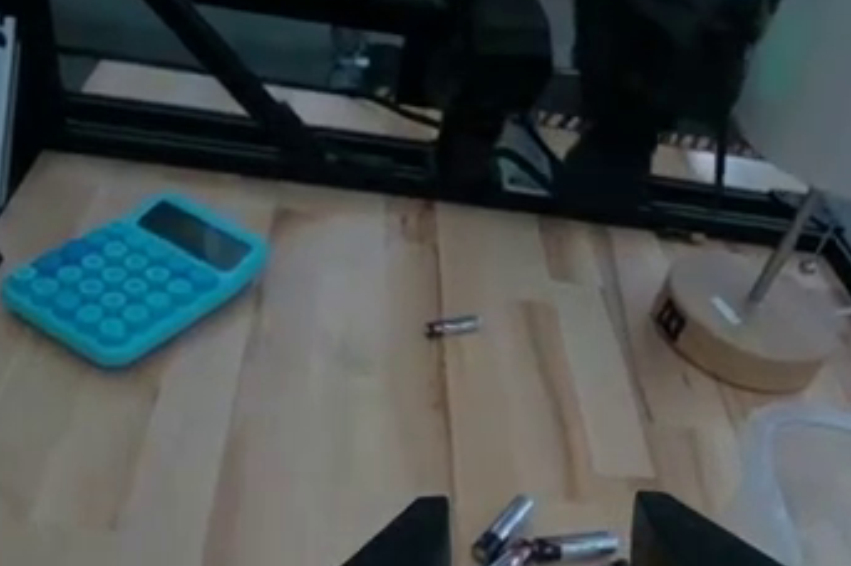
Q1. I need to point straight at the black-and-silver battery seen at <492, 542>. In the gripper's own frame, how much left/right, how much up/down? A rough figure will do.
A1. You'd move 0.01 m right and 0.18 m down.

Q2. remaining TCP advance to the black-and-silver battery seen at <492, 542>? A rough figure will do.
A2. Estimated 0.30 m.

